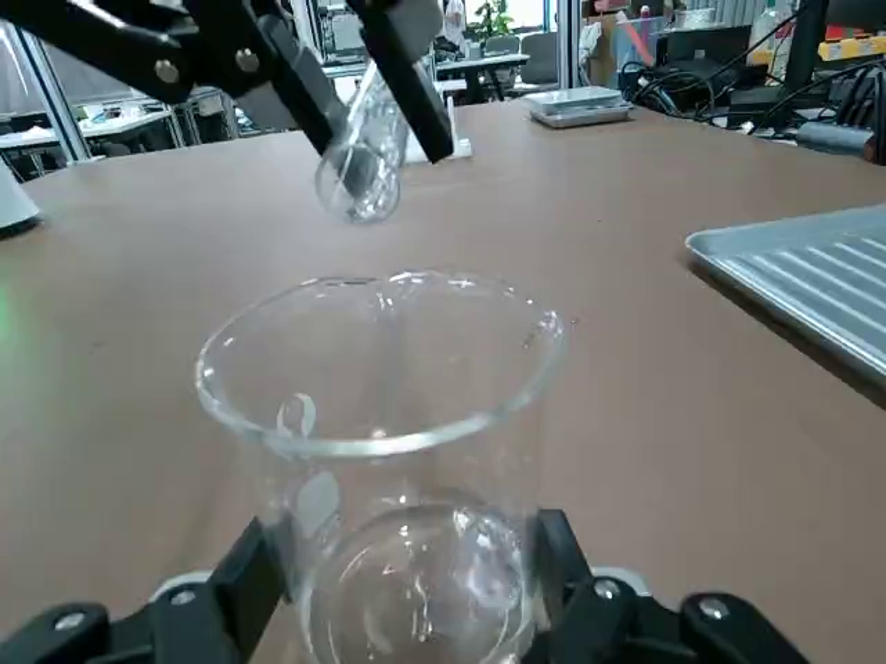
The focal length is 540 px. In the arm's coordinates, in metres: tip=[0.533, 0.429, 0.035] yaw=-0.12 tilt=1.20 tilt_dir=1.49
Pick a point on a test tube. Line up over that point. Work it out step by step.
Test tube: pixel (357, 172)
Where the gripper would land: (415, 521)
Offset right in the picture ~ -0.012 m
Offset up in the picture ~ 0.078 m
Picture right, in the arm's axes = (cos(yaw), sin(yaw)) = (cos(-0.12), sin(-0.12)) = (0.993, -0.120)
Picture up, in the arm's axes = (-sin(yaw), cos(yaw)) = (0.120, 0.993)
Move = offset right * picture right + offset up * picture up = -0.012 * (0.993, -0.120) + 0.078 * (0.120, 0.993) = (-0.003, 0.079) m
Target = tip + move = (0.533, 0.429) + (-0.003, 0.079) = (0.530, 0.508) m
Length of the move = sqrt((-0.003)**2 + 0.079**2) = 0.079 m
Lined up already (within 0.02 m)? 0.079 >= 0.02, so no
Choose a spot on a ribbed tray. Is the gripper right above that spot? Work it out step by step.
Ribbed tray: pixel (817, 269)
Where the gripper would land: (415, 521)
Offset right in the picture ~ 0.240 m
Offset up in the picture ~ 0.203 m
Picture right, in the arm's axes = (cos(yaw), sin(yaw)) = (cos(-0.12), sin(-0.12)) = (0.993, -0.120)
Picture up, in the arm's axes = (-sin(yaw), cos(yaw)) = (0.120, 0.993)
Move = offset right * picture right + offset up * picture up = 0.240 * (0.993, -0.120) + 0.203 * (0.120, 0.993) = (0.263, 0.173) m
Target = tip + move = (0.533, 0.429) + (0.263, 0.173) = (0.796, 0.602) m
Length of the move = sqrt(0.263**2 + 0.173**2) = 0.315 m
Lined up (within 0.02 m)? 0.315 >= 0.02, so no
